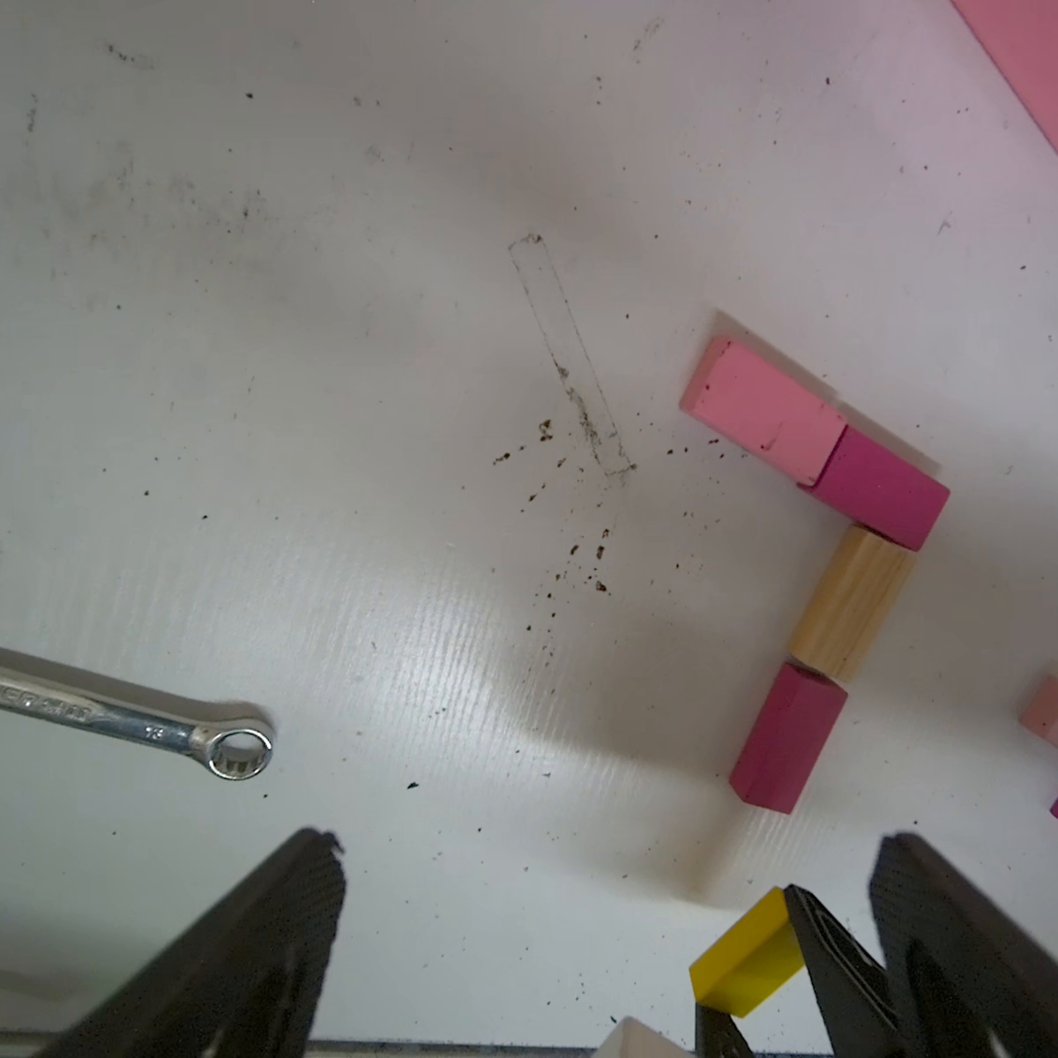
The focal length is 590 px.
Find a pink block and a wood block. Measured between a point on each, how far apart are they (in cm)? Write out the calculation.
Pink block: at (746, 398), depth ~ 21.7 cm
Wood block: at (869, 567), depth ~ 25.1 cm
Gap across the image ~ 8.5 cm
Depth gap = 25.1 - 21.7 = 3.4 cm
Total distance = sqrt(gap across the image**2 + depth gap**2) = sqrt(8.5**2 + 3.4**2) = 9.2 cm
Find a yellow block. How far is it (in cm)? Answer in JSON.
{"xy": [751, 960], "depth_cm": 23.1}
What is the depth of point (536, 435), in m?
0.22
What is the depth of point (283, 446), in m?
0.20
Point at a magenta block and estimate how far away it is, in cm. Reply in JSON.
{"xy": [875, 487], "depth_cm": 24.0}
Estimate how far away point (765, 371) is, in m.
0.22
